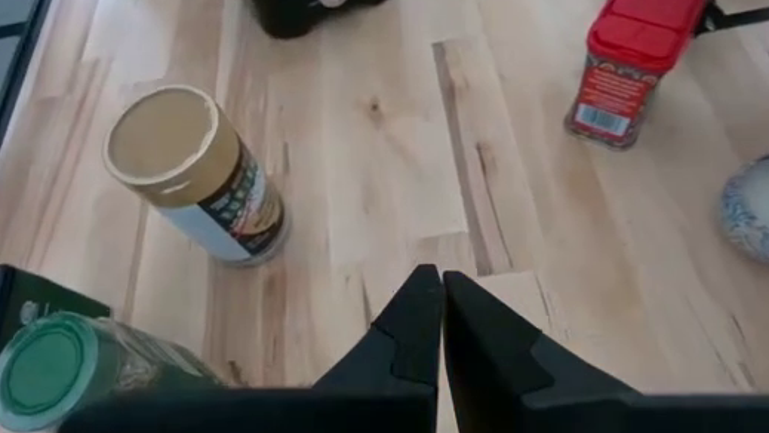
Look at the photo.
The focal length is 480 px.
Suppose a coordinate system puts the tan-lidded jar @ (x=178, y=157) at a higher x than the red-lidded spice jar @ (x=646, y=24). Toward which image side, left or right, does x increase?
Answer: left
Moving rightward in the image from the red-lidded spice jar @ (x=646, y=24), is the gripper heading away from or toward the tan-lidded jar @ (x=178, y=157)?
Answer: away from
In image coordinates where y increases downward, which object has the smaller y value: the tan-lidded jar @ (x=178, y=157) or the red-lidded spice jar @ (x=646, y=24)?
Answer: the red-lidded spice jar
